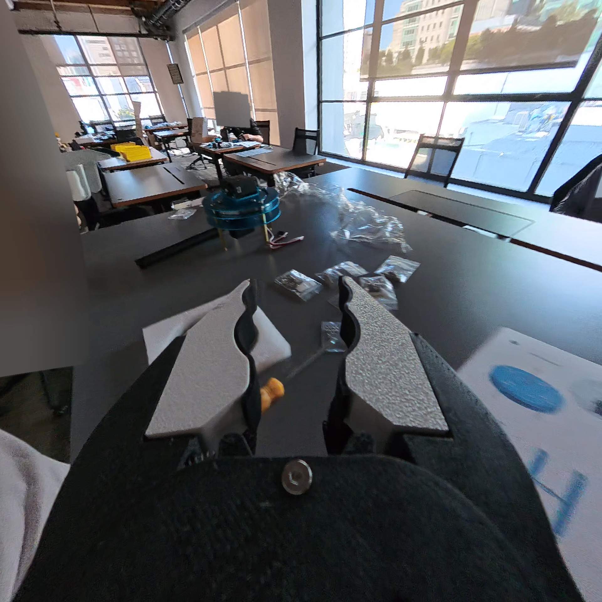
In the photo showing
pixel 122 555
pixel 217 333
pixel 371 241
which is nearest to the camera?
pixel 122 555

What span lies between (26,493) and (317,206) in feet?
1.836

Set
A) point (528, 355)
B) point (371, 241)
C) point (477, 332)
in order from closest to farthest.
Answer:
point (528, 355) → point (477, 332) → point (371, 241)

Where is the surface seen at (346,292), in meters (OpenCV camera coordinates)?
(0.022, -0.004, 0.119)

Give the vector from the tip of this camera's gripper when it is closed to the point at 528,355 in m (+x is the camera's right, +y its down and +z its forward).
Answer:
(0.211, 0.063, 0.079)

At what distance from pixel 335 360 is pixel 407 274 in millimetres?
177

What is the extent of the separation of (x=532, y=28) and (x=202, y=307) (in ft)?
12.708

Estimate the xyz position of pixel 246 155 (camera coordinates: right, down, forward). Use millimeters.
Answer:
(-678, -1808, 3149)

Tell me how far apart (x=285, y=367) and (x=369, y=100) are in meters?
4.836

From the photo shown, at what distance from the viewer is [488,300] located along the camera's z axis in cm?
29.6

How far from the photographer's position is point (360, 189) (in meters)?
0.637

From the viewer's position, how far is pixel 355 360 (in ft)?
0.267

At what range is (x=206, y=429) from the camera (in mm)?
63

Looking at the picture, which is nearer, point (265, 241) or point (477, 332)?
point (477, 332)

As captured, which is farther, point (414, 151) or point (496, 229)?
point (414, 151)

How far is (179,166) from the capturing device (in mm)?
2872

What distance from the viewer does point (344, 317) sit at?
0.107 metres

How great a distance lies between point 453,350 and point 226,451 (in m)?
0.249

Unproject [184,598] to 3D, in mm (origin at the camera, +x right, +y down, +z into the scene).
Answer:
(-17, 44, 37)

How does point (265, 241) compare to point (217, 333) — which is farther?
point (265, 241)

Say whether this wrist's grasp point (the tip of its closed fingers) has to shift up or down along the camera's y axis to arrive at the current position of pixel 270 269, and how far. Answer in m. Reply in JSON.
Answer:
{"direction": "up", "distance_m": 0.033}

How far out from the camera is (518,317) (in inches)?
10.71

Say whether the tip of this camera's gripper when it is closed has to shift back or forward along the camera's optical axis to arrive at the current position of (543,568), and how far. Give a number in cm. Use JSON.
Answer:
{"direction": "back", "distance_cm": 11.1}

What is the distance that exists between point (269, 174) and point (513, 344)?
2.886 meters

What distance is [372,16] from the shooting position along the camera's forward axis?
331.7 centimetres

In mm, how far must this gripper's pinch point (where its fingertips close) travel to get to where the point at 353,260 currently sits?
248

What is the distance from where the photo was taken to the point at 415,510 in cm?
4.5
